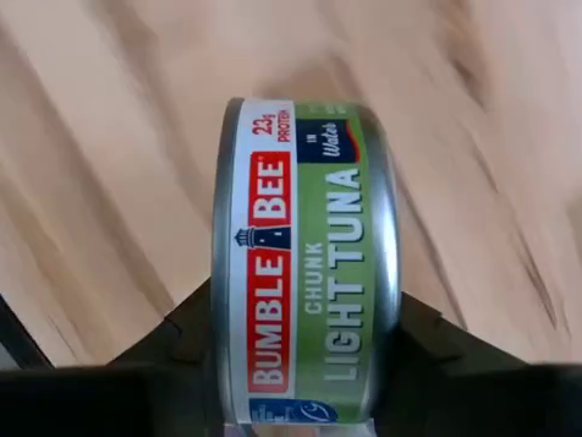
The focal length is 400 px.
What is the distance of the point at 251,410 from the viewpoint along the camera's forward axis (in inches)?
3.01

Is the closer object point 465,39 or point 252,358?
point 252,358

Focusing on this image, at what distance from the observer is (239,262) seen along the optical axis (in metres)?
0.070

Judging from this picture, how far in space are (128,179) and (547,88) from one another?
0.601 feet

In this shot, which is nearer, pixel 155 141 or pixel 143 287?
pixel 155 141

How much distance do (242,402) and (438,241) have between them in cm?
13.9

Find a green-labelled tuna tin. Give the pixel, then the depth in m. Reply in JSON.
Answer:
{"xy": [307, 260], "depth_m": 0.070}

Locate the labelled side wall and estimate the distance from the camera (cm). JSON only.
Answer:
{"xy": [316, 366], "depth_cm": 7.2}

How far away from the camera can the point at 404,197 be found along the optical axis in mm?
183

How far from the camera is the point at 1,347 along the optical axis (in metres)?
0.224

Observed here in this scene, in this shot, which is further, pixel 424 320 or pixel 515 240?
pixel 515 240

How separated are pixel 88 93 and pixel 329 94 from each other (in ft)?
0.353

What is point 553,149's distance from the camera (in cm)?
17.3

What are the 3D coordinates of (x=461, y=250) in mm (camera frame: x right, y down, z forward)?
(78, 15, 190)

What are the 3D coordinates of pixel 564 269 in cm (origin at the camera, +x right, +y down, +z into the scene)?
(12.4, 2.3, 19.1)

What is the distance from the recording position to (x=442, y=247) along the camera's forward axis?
0.623 feet

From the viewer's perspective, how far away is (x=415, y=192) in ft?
0.596

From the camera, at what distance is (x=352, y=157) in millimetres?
77

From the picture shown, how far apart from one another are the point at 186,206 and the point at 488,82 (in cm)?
14.0
